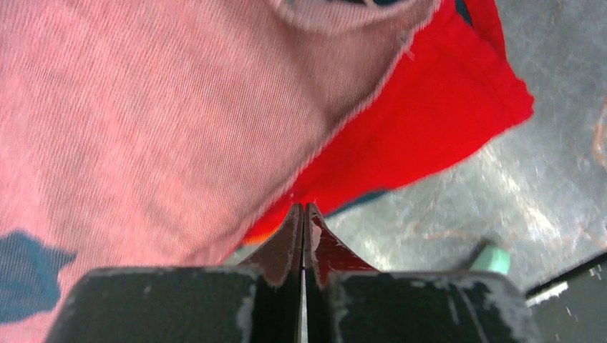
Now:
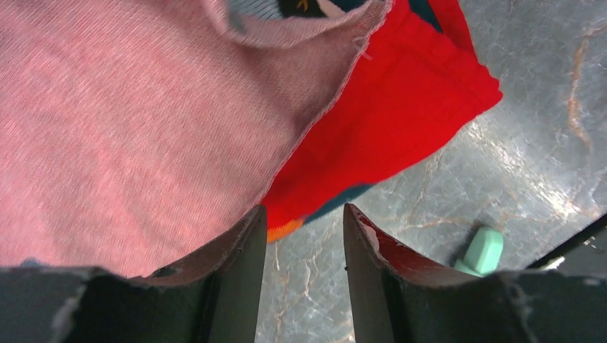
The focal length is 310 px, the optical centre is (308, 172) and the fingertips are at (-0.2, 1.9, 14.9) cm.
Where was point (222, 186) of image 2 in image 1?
[240, 176]
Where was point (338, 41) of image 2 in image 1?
[376, 34]
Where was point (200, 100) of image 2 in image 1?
[230, 79]
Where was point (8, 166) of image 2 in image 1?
[7, 126]
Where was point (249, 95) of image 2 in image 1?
[284, 78]
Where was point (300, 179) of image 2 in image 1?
[321, 175]
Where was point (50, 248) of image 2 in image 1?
[43, 221]
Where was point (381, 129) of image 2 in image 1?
[410, 134]
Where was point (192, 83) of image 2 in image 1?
[224, 57]
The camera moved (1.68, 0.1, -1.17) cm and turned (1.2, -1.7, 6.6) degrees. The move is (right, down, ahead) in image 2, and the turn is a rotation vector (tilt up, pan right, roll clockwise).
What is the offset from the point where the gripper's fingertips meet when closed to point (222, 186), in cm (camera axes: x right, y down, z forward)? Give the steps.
Same point in image 1: (240, 176)
Lens distortion: small
Corrected for the turn = (240, 176) rotated by (-1.2, 1.7, -6.6) degrees = (251, 190)
Shift in x = 251 - 222 = 29 px
Pixels from centre = 251 - 308 = -57 px
Depth = (focal length · move right - pixels from centre · move ahead) / shift = (310 · 1.68 - (-57) · (-1.17)) / 29 = (520.8 - 66.69) / 29 = 454.11 / 29 = 15.7 cm
Right of the camera = (x - centre x) · depth / focal length = (222 - 308) · 15.7 / 310 = -4.4 cm
Down from the camera = (y - centre y) · depth / focal length = (186 - 172) · 15.7 / 310 = 0.7 cm
Offset = (right, down, depth) - fingertips = (-4.4, 0.7, 15.7) - (-0.2, 1.9, 14.9) = (-4.2, -1.2, 0.8) cm
Between the fingers? maybe
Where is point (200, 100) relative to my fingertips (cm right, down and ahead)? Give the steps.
Same point in image 1: (230, 79)
Lens distortion: small
Corrected for the turn = (230, 79) rotated by (-1.2, 1.7, -6.6) degrees = (230, 96)
Shift in x = 230 - 200 = 30 px
Pixels from centre = 230 - 308 = -78 px
Depth = (focal length · move right - pixels from centre · move ahead) / shift = (310 · 1.68 - (-78) · (-1.17)) / 30 = (520.8 - 91.26) / 30 = 429.54 / 30 = 14.3 cm
Right of the camera = (x - centre x) · depth / focal length = (200 - 308) · 14.3 / 310 = -5.0 cm
Down from the camera = (y - centre y) · depth / focal length = (100 - 172) · 14.3 / 310 = -3.3 cm
Offset = (right, down, depth) - fingertips = (-5.0, -3.3, 14.3) - (-0.2, 1.9, 14.9) = (-4.8, -5.2, -0.6) cm
Between the fingers? no
